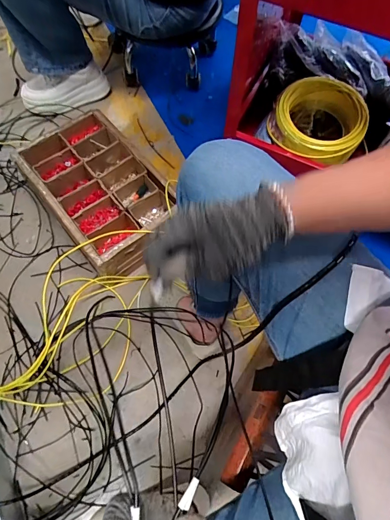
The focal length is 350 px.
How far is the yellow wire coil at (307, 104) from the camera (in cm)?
76.0
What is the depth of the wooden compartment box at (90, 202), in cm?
84.1
